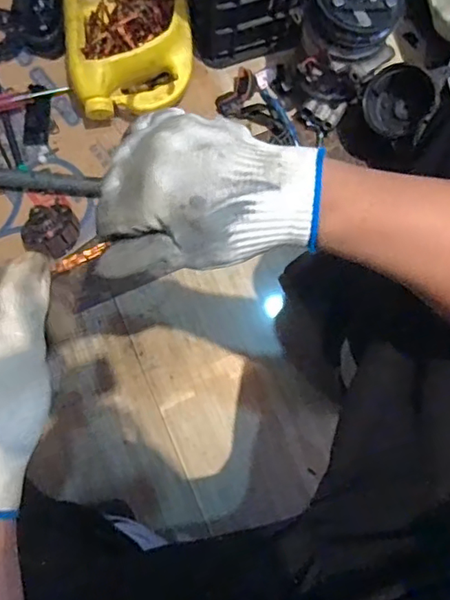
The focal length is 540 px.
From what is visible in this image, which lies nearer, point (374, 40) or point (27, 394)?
point (27, 394)

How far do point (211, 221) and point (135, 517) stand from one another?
1.838ft

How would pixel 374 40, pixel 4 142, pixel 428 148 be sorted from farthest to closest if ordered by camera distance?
pixel 4 142 > pixel 374 40 > pixel 428 148

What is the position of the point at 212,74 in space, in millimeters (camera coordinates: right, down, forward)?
(-20, -362, 849)

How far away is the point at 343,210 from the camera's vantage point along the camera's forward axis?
0.298m

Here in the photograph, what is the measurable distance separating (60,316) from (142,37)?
0.446 m

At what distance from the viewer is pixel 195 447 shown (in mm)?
764

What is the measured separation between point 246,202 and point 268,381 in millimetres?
516

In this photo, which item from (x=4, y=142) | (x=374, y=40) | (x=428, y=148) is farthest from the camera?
(x=4, y=142)

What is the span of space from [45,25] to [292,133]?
405 millimetres

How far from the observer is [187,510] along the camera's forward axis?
74.4 cm

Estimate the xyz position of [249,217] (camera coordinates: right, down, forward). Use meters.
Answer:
(0.013, -0.046, 0.294)

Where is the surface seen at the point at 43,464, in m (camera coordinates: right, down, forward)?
(-0.242, 0.218, 0.734)

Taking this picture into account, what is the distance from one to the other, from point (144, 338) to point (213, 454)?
0.616ft

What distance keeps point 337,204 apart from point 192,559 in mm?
320

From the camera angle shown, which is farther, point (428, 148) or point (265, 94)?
point (265, 94)

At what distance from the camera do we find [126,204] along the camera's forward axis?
0.958 ft

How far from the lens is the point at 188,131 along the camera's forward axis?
0.298m

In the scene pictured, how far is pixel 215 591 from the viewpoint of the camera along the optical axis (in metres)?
0.448

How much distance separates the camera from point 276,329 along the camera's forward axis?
782mm

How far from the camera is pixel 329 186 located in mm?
299

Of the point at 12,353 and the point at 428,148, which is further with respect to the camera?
the point at 428,148

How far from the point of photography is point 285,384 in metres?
0.776
